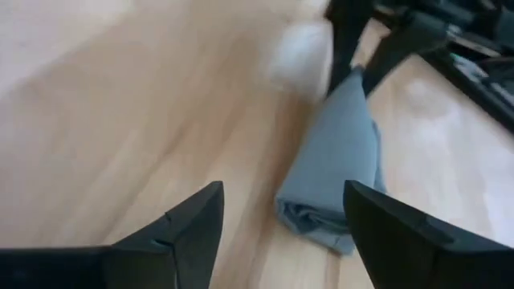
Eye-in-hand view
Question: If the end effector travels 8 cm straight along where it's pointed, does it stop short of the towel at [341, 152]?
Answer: no

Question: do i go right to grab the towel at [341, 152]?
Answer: yes

